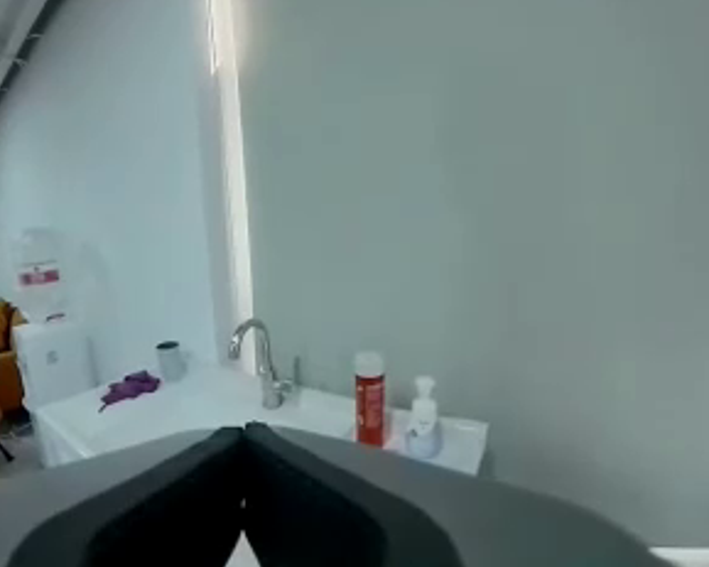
> Camera-to-spot at pixel (261, 42) range? Use inches.
around 37.7 inches
> I'd like the distance from the camera to the spot at pixel (231, 281). Use inches.
around 43.7 inches
> Find the distance between the spot at pixel (18, 452) and the camera. Use inches.
around 57.5 inches
> Looking at this photo, is the spot at pixel (185, 111) farther from the camera than the spot at pixel (33, 123)? Answer yes or no.
no
> How far from the camera would you say the spot at pixel (280, 148) is? Use inches.
around 39.7 inches
> How far is the spot at pixel (185, 111) from the spot at pixel (425, 276)? Use inches.
around 33.2 inches
> Find the depth of the spot at pixel (425, 276). Use inches.
around 35.2 inches
> what is distance between the spot at pixel (261, 42) and the spot at pixel (18, 452)
Use inches.
around 94.5 inches
